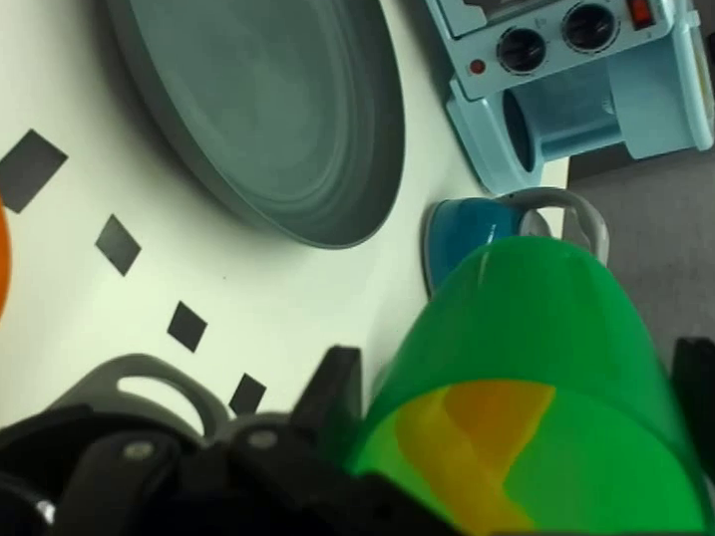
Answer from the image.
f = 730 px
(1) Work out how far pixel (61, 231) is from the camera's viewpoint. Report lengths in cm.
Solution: I'd say 28.6 cm.
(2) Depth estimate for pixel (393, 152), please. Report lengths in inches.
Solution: Somewhere near 19.1 in.
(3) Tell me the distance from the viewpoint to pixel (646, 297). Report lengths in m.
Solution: Estimated at 1.489 m.
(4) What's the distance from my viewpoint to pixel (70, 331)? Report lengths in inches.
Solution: Approximately 11.0 in.
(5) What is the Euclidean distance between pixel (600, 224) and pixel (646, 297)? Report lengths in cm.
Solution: About 101.4 cm, straight-line.
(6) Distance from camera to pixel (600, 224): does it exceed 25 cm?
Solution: Yes.
